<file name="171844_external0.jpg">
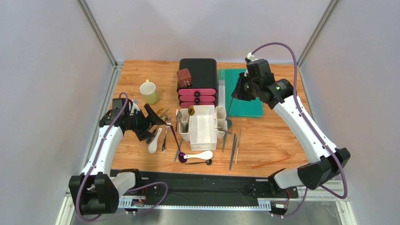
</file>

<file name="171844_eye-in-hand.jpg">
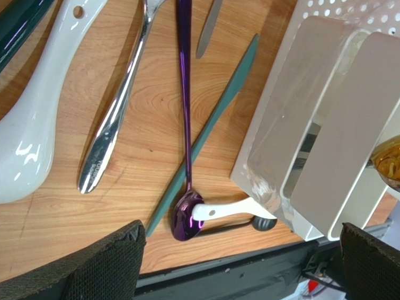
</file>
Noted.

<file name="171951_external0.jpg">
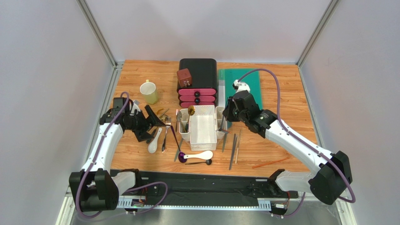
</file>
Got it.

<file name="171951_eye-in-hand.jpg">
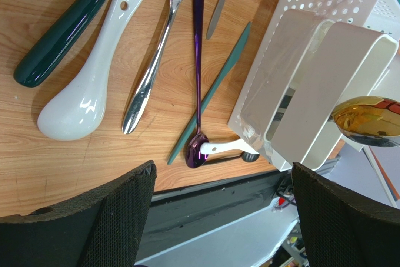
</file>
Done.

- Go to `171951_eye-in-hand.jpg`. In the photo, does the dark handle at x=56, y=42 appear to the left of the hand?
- Yep.
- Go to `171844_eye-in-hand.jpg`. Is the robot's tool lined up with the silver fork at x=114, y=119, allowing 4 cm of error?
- Nope.
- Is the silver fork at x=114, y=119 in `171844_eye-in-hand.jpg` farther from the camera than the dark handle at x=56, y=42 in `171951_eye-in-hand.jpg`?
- Yep.
